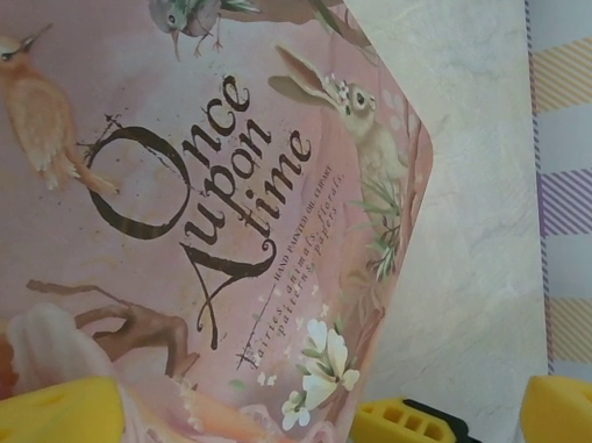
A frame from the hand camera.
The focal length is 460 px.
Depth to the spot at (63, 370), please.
Maybe 97 millimetres.
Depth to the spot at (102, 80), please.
Maybe 106 millimetres.
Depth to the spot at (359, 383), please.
Maybe 166 millimetres.
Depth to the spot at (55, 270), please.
Maybe 97 millimetres.
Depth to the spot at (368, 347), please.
Maybe 171 millimetres.
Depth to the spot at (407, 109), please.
Maybe 200 millimetres.
